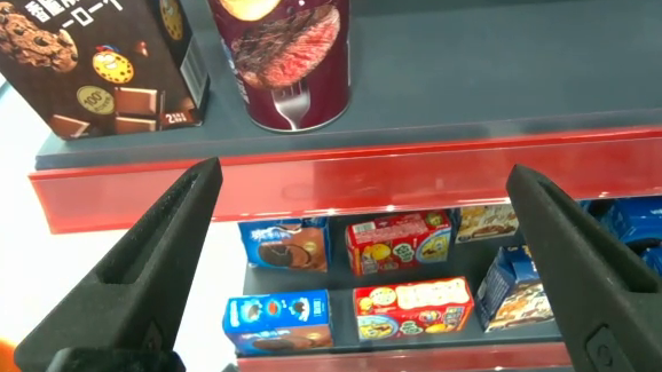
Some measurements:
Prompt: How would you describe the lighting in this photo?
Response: Bright, with an overexposed area at the left.

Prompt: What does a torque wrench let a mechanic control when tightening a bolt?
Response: It lets the mechanic control how much turning force is applied to the bolt.

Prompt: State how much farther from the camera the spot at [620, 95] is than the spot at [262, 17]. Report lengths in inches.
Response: About 1.8 inches further away.

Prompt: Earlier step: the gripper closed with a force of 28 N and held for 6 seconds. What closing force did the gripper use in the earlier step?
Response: The gripper closed with a force of 28 N.

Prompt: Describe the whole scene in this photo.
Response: Two dark gripper fingers reach in from the lower sides toward shelves of packaged snacks. The upper shelf holds a brown box with cookie pictures and a maroon cylindrical container showing a piece of meat on a fork. Below it, small red and blue boxes sit on a lower shelf.

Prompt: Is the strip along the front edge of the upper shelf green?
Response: No, the strip along the front edge of the upper shelf is red.

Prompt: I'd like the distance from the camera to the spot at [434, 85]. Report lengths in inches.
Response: Approximately 9.2 inches.

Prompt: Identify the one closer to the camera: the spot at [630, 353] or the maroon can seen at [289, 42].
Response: It's the spot at [630, 353].

